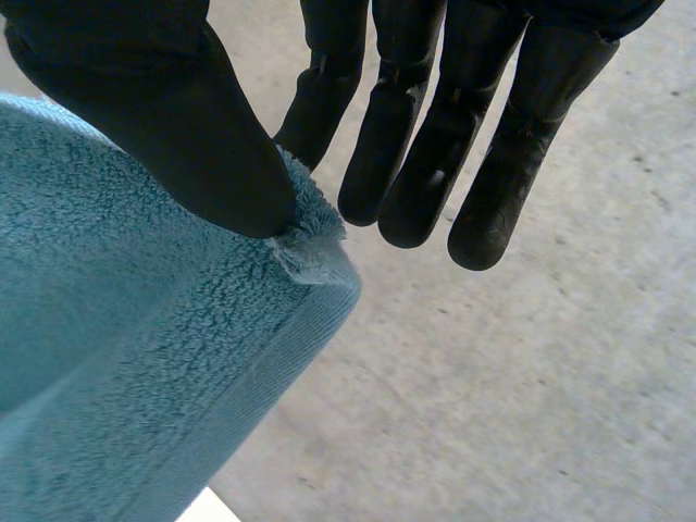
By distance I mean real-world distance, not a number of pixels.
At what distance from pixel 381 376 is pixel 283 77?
0.53m

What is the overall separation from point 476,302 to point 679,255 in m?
0.32

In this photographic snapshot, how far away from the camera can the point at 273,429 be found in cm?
66.3

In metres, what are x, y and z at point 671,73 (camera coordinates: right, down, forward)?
(0.541, -0.305, 0.702)

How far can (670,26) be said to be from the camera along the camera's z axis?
0.71 meters

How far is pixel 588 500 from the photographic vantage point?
2.031 ft

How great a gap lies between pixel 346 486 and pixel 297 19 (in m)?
0.78

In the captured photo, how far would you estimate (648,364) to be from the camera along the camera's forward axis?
63.9cm

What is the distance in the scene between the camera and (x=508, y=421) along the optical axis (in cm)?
64.2

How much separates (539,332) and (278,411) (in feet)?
1.39

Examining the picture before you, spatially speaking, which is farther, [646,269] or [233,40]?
[233,40]

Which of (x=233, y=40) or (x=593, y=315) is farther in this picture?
(x=233, y=40)

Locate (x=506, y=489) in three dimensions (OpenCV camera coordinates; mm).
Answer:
(240, 344, 629)

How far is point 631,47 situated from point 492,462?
2.351ft

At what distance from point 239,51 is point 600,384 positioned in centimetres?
80.4

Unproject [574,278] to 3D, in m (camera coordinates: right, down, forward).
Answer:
(0.360, 0.033, 0.666)

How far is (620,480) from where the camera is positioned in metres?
0.62

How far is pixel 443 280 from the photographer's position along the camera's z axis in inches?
26.72

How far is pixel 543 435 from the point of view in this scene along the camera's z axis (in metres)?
0.64

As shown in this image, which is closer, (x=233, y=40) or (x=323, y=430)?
(x=323, y=430)

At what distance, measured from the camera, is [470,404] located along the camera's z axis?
650 mm
